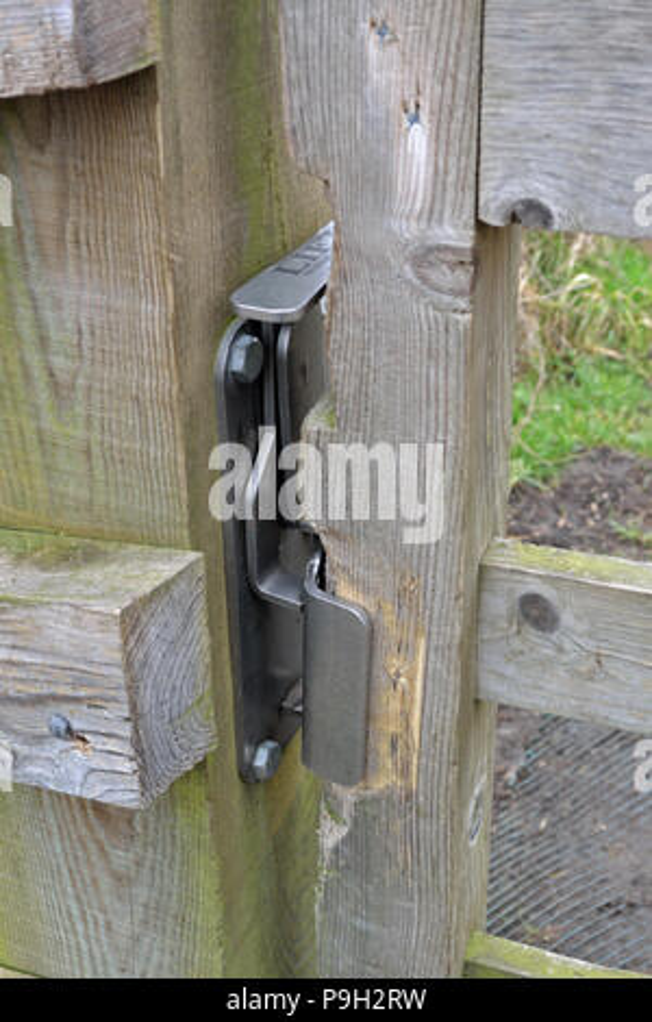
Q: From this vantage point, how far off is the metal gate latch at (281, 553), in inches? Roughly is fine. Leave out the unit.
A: 31
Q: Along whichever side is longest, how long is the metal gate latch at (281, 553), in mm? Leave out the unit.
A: 200
